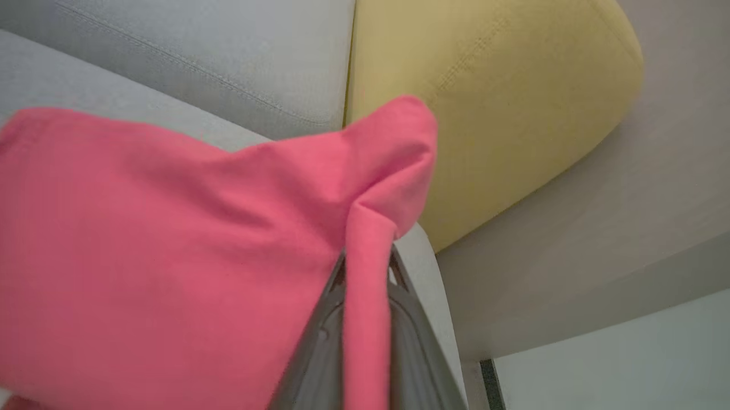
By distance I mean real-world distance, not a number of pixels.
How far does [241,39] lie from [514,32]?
38.0cm

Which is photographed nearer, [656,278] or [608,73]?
[608,73]

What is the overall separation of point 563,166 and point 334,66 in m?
0.477

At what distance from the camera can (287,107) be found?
1.394 feet

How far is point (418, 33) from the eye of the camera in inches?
16.56

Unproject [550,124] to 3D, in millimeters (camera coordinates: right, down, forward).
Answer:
(264, -147, 393)

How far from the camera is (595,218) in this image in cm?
43.8

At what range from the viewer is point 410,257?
35.0 centimetres

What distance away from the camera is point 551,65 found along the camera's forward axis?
33.6 centimetres

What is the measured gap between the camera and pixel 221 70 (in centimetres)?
37.9

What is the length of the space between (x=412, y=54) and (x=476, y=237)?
0.375 metres

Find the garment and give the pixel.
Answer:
[170, 239]

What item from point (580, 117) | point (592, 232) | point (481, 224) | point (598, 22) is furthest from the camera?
point (481, 224)

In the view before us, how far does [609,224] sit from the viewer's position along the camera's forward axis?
42.2 centimetres

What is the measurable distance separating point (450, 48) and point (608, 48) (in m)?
0.200

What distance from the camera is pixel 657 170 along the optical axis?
0.389m

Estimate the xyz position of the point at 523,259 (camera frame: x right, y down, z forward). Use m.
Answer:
(0.292, 0.059, 0.515)
